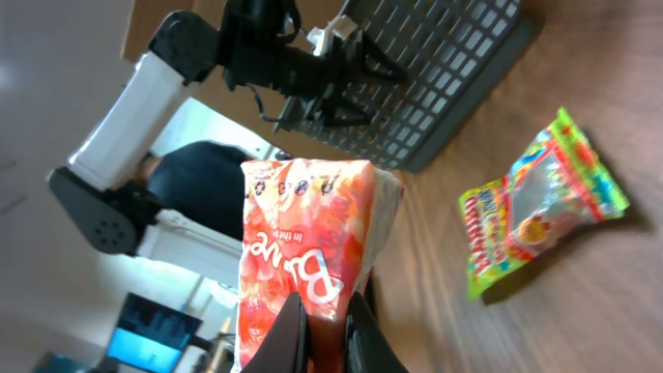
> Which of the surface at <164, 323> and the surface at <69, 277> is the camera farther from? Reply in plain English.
The surface at <69, 277>, I'd say.
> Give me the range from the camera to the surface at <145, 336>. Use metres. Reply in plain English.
I'd say 1.41 metres.
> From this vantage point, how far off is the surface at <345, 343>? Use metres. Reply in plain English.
It's 0.08 metres away.
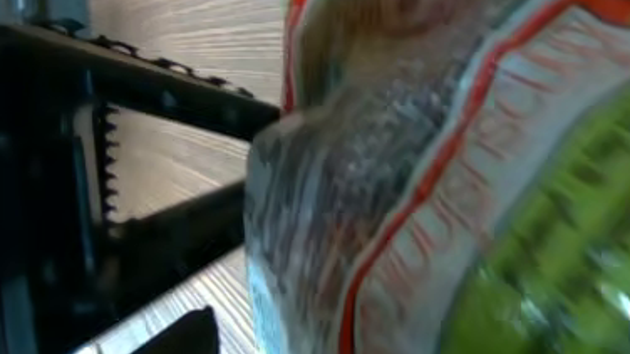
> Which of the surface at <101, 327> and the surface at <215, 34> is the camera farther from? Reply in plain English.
The surface at <215, 34>, I'd say.
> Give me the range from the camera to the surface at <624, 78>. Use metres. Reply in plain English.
I'd say 0.07 metres.
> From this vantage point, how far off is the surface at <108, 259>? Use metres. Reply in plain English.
It's 0.12 metres away.
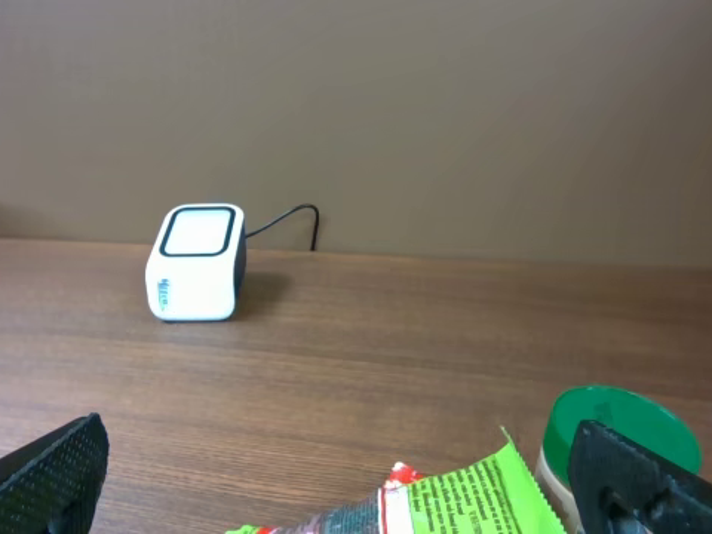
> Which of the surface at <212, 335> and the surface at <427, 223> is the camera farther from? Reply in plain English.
The surface at <427, 223>, I'd say.
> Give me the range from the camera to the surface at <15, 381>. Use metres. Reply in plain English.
I'd say 0.40 metres.
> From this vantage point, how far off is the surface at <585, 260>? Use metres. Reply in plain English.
It's 0.62 metres away.
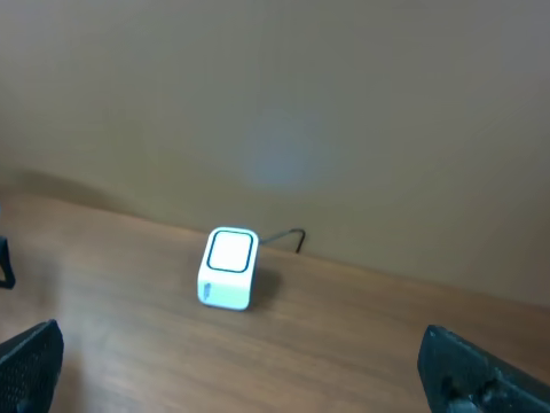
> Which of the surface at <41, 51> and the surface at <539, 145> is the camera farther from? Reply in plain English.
The surface at <41, 51>, I'd say.
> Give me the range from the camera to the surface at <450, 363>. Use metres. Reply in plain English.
I'd say 0.08 metres.
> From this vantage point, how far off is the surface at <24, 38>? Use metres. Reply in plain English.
It's 0.69 metres away.
